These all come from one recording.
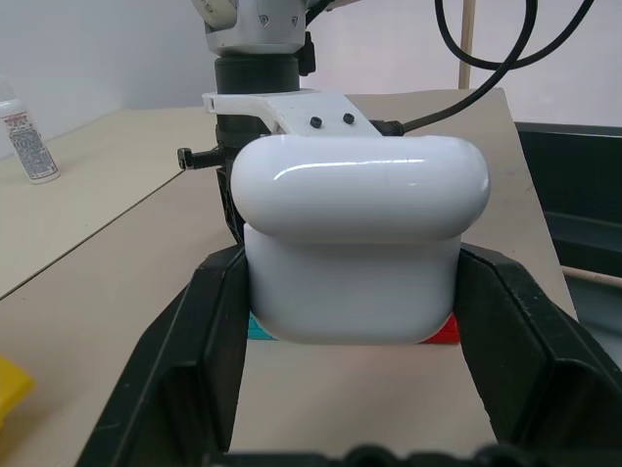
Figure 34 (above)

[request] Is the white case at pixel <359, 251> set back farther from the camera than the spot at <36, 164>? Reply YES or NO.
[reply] NO
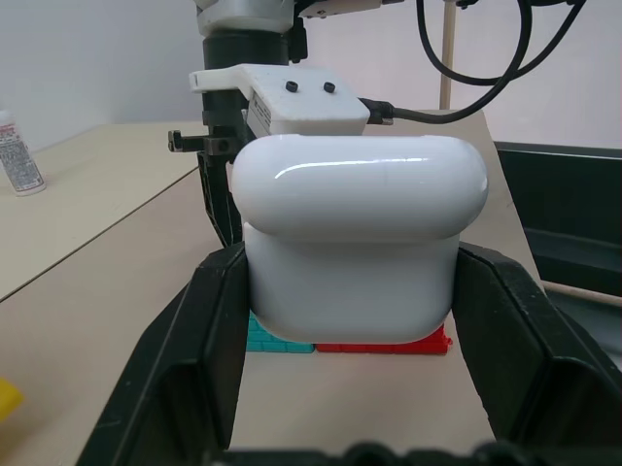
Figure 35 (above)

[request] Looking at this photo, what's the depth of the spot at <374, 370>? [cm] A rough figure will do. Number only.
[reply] 19
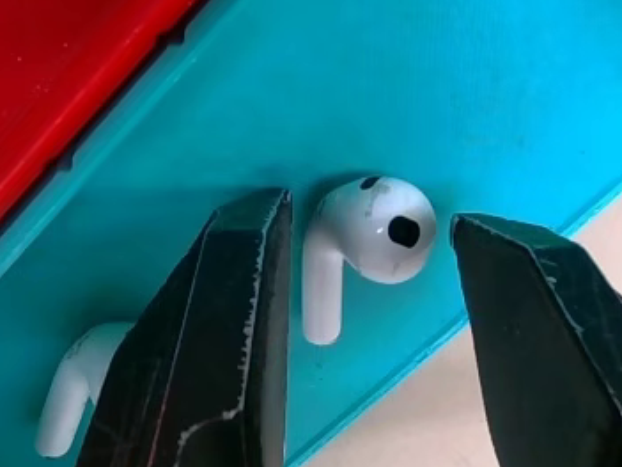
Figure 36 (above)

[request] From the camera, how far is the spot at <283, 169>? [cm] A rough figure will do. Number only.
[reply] 10
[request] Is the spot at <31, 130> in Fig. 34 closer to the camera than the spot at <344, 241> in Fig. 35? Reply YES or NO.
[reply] NO
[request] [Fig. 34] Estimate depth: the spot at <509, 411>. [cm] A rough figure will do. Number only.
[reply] 7
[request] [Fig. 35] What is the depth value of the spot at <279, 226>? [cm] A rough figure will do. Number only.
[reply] 7
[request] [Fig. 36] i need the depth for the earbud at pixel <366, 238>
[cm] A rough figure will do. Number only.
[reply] 10
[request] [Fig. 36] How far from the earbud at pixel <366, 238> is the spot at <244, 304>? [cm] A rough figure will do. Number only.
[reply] 3
